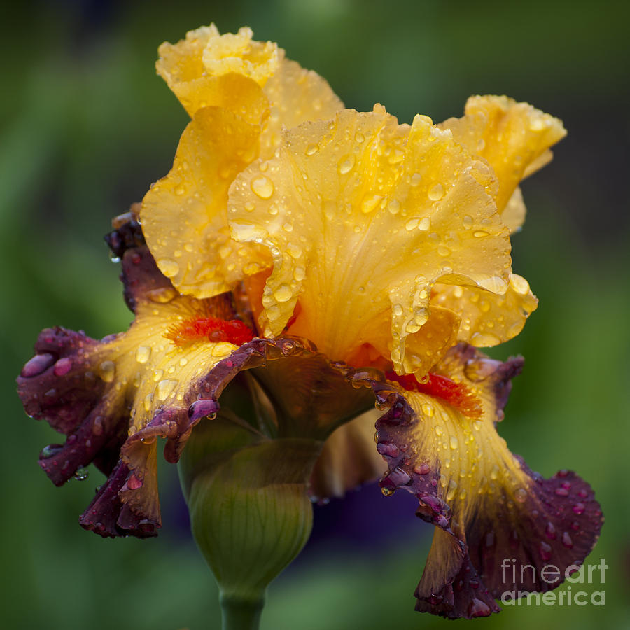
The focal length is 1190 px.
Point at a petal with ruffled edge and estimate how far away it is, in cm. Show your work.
Location: (169, 388)
Endpoints: (26, 411), (374, 372)
Apparent size = sqrt((374 - 26)^2 + (411 - 372)^2) = 350 px
Physical size: about 7.6 cm
Distance = focal length * physical size / apparent size = 1190 * 7.6 / 350 = 25.8 cm
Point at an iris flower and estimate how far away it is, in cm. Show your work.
Location: (320, 319)
Endpoints: (157, 67), (564, 571)
Apparent size = sqrt((564 - 157)^2 + (571 - 67)^2) = 648 px
Physical size: about 14.0 cm
Distance = focal length * physical size / apparent size = 1190 * 14.0 / 648 = 25.7 cm
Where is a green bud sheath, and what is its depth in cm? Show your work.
Location: (247, 507)
Endpoints: (236, 416), (251, 626)
Apparent size = sqrt((251 - 236)^2 + (626 - 416)^2) = 211 px
Physical size: about 4.7 cm
Distance = focal length * physical size / apparent size = 1190 * 4.7 / 211 = 26.5 cm
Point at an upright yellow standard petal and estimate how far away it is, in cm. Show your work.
Location: (369, 229)
Endpoints: (234, 238), (499, 219)
Apparent size = sqrt((499 - 234)^2 + (238 - 219)^2) = 266 px
Physical size: about 5.6 cm
Distance = focal length * physical size / apparent size = 1190 * 5.6 / 266 = 25.1 cm
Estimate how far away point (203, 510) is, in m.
0.26
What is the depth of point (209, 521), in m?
0.26
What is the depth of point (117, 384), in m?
0.26
